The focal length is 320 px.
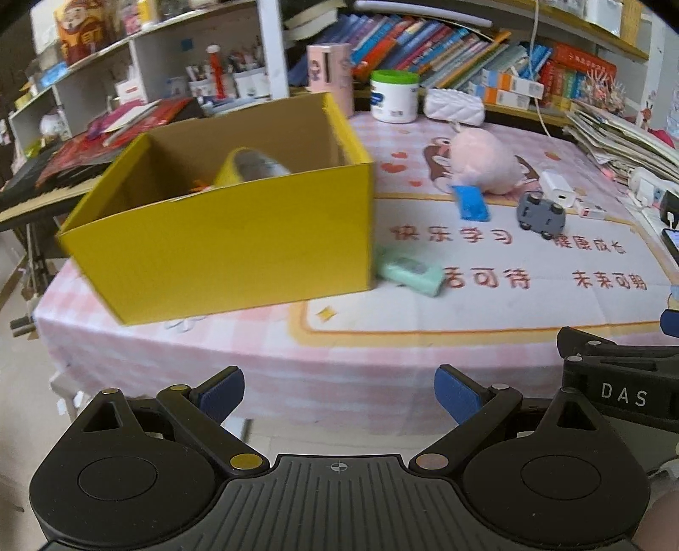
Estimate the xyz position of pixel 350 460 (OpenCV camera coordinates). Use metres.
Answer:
(0.002, 0.036, 0.061)

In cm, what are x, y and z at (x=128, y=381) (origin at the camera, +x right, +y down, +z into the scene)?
(-29.0, 12.2, 35.0)

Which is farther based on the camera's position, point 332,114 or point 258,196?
point 332,114

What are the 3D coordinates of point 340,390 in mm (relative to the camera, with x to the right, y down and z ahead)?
(0, 83, 259)

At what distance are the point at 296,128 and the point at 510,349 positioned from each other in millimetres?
330

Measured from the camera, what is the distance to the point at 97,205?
0.701 feet

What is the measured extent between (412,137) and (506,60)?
1.291ft

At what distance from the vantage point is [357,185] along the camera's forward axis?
19.0 centimetres

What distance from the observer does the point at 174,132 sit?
1.027 ft

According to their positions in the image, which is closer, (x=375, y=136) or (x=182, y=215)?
(x=182, y=215)

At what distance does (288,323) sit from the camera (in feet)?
0.828

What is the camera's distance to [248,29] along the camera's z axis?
66.7 cm

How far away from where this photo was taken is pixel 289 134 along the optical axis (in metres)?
0.348

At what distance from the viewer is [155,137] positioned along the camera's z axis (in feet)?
1.020

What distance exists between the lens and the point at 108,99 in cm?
74.3

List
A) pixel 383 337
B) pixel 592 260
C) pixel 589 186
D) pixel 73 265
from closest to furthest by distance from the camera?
pixel 383 337 < pixel 592 260 < pixel 73 265 < pixel 589 186

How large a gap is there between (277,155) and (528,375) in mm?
366

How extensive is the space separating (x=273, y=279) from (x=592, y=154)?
707 mm

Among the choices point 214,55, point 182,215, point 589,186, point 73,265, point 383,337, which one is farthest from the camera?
point 214,55

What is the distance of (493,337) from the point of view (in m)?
0.234

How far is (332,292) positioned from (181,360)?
15.2cm

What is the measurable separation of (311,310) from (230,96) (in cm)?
80.4
